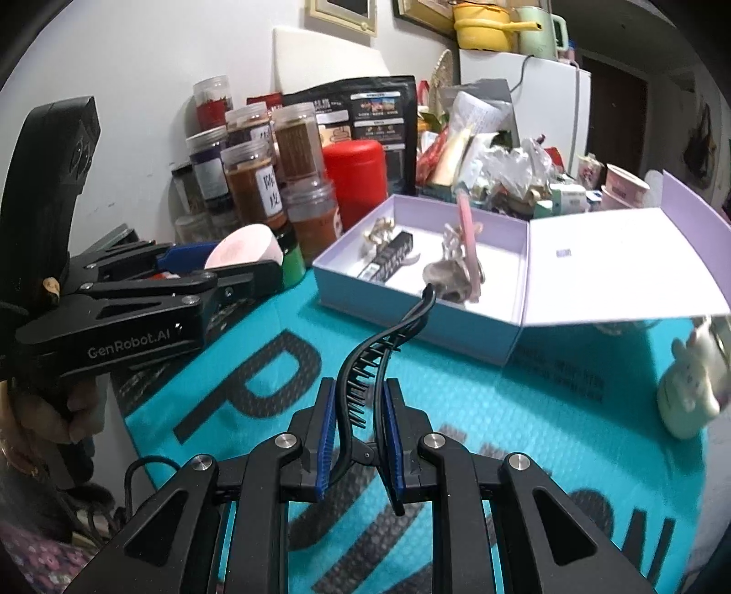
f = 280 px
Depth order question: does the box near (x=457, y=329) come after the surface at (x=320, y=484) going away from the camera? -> Yes.
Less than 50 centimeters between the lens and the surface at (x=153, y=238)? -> Yes.
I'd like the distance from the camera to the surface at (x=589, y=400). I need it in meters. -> 0.199 meters.
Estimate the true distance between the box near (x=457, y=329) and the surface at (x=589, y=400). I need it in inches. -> 6.4 inches.
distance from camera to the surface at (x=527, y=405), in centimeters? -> 21.3 centimeters.
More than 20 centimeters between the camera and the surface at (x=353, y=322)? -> Yes.
